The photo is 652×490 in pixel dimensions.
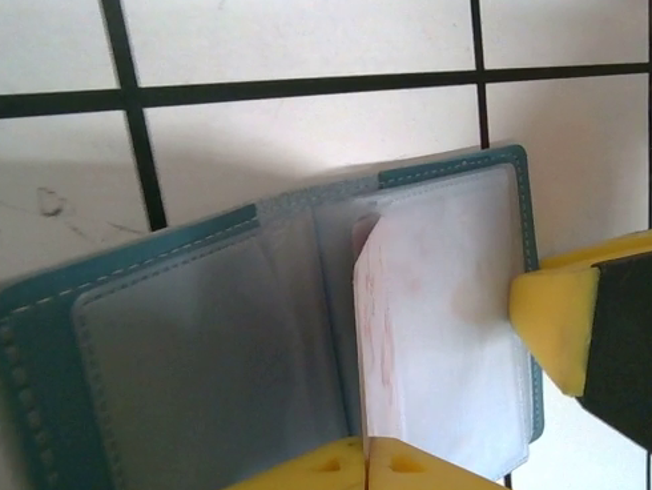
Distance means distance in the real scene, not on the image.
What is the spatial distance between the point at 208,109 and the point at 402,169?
0.054 m

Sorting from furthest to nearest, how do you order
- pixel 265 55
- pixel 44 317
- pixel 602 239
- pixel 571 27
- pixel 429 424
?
pixel 602 239
pixel 571 27
pixel 429 424
pixel 265 55
pixel 44 317

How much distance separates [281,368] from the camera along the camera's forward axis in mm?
122

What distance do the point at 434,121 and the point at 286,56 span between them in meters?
0.047

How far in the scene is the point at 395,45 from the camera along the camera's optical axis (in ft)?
0.456

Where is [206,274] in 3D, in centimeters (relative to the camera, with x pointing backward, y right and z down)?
(-11.2, -2.5, 0.6)

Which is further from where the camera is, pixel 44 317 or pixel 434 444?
pixel 434 444

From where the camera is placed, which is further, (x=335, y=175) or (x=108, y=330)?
(x=335, y=175)

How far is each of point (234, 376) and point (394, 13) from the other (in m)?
0.099

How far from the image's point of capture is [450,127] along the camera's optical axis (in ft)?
0.497

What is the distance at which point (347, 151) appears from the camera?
13.4cm

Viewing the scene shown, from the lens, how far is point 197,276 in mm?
111

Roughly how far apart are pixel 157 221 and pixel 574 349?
0.101 meters

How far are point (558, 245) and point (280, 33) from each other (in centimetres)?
12.2

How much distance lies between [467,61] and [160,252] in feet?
0.337

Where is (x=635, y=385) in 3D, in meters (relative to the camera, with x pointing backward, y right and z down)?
(-0.114, 0.071, 0.032)

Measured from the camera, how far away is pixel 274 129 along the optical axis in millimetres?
123

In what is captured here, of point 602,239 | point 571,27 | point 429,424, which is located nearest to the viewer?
point 429,424

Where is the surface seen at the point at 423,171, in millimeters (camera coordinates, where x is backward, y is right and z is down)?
(-146, 27, -20)

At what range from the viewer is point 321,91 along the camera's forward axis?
5.06 inches

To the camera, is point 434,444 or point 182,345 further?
point 434,444

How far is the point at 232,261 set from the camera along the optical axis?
11.5cm

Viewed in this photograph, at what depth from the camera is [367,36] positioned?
13.4 centimetres
